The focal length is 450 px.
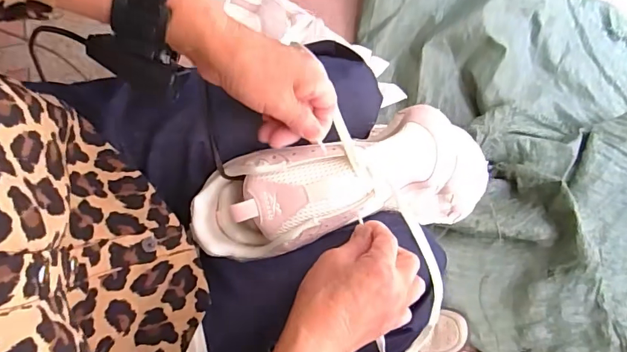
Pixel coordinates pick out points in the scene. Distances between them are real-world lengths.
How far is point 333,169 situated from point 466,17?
65.3 centimetres

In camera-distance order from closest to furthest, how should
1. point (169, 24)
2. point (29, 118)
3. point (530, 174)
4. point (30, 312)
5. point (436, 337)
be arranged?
point (30, 312) → point (29, 118) → point (169, 24) → point (436, 337) → point (530, 174)

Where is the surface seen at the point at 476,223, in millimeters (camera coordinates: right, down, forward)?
(291, 85, 806)

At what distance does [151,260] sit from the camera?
357mm

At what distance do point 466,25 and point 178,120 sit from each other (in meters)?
0.69

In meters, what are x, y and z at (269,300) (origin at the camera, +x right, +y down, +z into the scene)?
(-0.037, 0.104, 0.378)

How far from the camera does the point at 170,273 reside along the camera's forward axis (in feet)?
1.20

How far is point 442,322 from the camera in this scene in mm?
746

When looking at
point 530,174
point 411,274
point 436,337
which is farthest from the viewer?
point 530,174

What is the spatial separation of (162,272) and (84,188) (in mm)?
87

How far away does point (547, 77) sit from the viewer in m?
0.94

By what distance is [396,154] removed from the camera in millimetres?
398

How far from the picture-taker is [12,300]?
200mm

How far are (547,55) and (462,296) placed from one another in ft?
1.73

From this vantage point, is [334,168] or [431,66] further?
[431,66]

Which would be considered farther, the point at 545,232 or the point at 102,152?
the point at 545,232

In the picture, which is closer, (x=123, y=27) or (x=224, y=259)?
(x=123, y=27)

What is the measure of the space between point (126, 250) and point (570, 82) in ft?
3.04

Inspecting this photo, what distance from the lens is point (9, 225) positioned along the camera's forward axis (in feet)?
0.70

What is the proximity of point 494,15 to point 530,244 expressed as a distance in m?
0.45

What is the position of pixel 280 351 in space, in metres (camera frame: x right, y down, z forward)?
(-0.022, 0.113, 0.292)

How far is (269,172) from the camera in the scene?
38.4cm

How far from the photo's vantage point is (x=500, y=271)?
34.30 inches
